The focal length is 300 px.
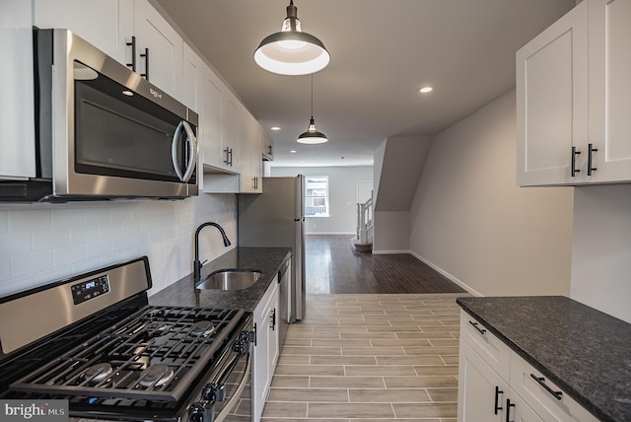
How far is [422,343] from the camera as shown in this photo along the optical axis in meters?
3.04

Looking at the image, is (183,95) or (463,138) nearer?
(183,95)

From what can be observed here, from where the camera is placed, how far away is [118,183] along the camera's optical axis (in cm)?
95

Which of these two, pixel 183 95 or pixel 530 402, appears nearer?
pixel 530 402

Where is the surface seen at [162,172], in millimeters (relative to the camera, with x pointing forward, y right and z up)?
(1213, -613, 156)

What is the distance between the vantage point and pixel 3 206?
94 cm

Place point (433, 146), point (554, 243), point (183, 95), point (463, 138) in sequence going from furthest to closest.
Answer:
point (433, 146), point (463, 138), point (554, 243), point (183, 95)

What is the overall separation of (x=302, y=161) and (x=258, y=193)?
678 cm

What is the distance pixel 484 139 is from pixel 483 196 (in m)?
0.79

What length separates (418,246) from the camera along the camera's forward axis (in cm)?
711

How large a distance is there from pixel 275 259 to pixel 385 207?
5.28 metres

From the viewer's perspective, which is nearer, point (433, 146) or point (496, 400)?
point (496, 400)

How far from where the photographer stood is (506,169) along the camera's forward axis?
369cm

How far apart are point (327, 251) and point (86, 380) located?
295 inches

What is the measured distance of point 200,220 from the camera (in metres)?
2.52

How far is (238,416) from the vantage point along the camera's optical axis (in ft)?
4.33

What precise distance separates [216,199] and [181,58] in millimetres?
1557

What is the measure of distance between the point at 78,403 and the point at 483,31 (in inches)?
120

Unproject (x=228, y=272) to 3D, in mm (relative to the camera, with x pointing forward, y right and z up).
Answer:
(2416, -695, -491)

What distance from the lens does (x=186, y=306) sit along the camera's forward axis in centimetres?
161

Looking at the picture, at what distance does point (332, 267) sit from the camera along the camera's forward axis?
21.1ft

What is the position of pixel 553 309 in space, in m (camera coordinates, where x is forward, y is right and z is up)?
(1.59, 1.25, -0.52)

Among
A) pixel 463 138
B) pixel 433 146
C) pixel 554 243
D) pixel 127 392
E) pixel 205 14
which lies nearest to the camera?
pixel 127 392
